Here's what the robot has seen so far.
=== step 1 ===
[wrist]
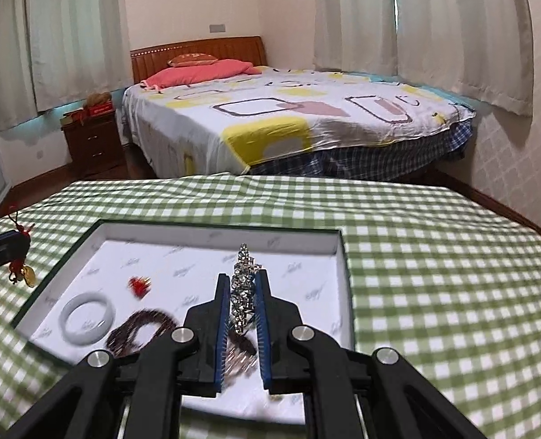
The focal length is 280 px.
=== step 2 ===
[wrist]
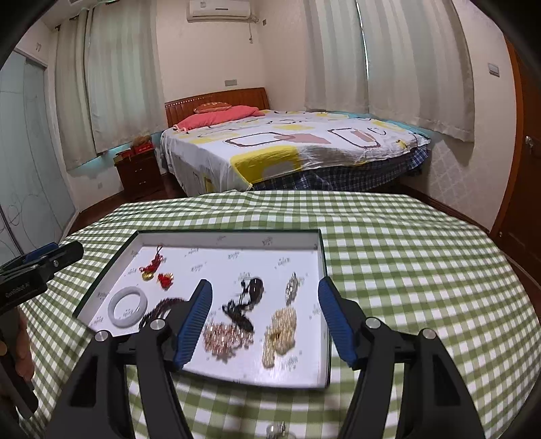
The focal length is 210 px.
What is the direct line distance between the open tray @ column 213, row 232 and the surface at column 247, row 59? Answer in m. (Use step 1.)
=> 2.73 m
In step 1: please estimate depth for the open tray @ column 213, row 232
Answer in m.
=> 0.33 m
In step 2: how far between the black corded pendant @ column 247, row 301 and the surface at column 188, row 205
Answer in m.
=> 0.33 m
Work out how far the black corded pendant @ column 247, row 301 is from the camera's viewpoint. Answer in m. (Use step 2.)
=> 0.24 m
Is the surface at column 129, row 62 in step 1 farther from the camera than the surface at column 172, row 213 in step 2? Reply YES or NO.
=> YES
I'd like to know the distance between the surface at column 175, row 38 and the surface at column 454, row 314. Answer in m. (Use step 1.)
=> 2.77 m
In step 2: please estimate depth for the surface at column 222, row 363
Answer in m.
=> 0.18 m
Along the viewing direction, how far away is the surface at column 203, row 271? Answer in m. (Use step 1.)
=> 0.30 m
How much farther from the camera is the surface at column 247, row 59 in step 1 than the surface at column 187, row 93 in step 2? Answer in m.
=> 0.50 m
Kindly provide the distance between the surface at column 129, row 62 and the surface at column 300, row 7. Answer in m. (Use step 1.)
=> 1.57 m
